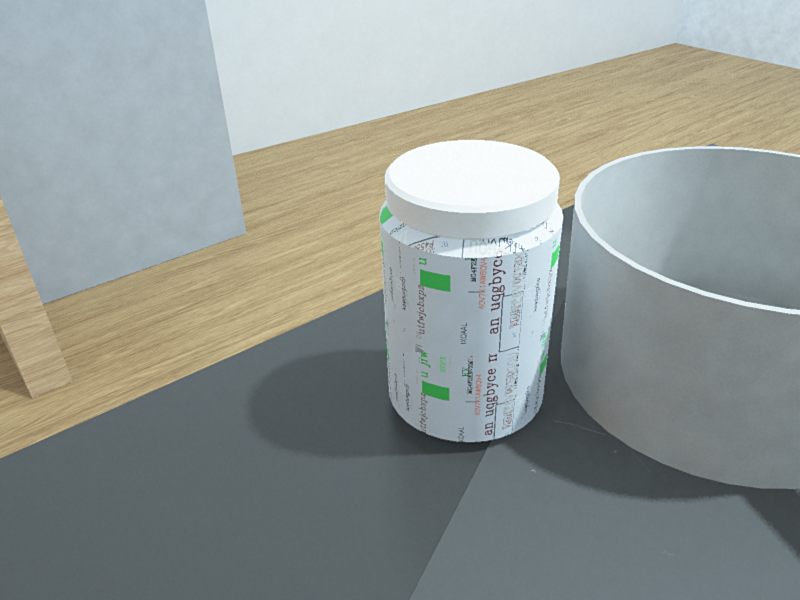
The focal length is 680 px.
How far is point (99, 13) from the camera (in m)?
1.676
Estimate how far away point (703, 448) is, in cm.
30.0
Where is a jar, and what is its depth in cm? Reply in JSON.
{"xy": [469, 285], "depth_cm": 27.5}
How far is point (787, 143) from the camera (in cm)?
270.7
